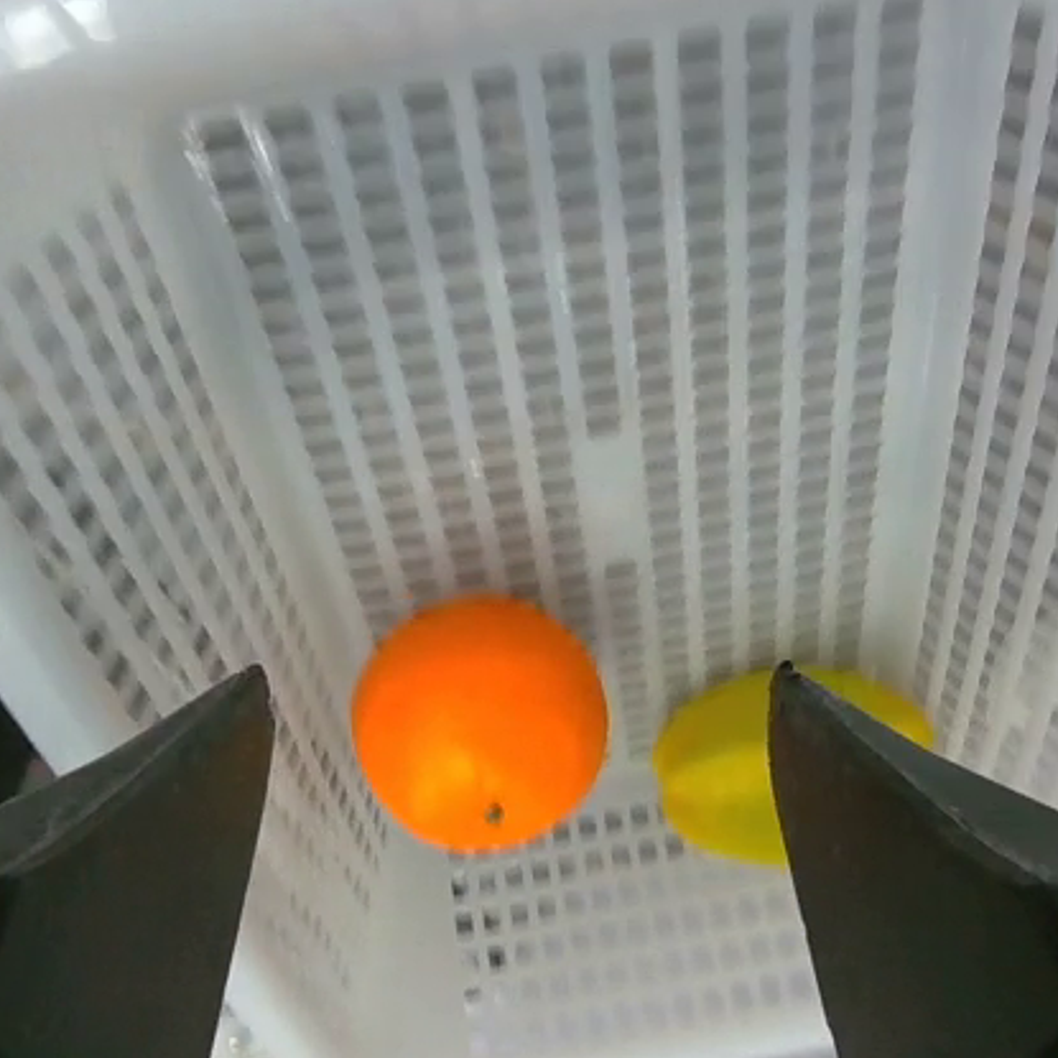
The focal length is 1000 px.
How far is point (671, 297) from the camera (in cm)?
26.6
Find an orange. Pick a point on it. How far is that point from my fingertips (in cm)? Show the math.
Where the fingertips would meet: pixel (517, 700), depth ≈ 14.9 cm
Orange: pixel (480, 712), depth ≈ 27.7 cm
Ahead = object depth - fingertip depth = 27.7 - 14.9 = 12.8 cm
Right of the fingertips ≈ -1.2 cm
Down from the fingertips ≈ 2.1 cm
Straight-line distance = √(ahead² + right² + down²) = √(12.8² + (-1.2)² + 2.1²) = 13.0 cm
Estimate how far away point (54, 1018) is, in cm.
8.1
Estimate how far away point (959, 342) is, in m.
0.283
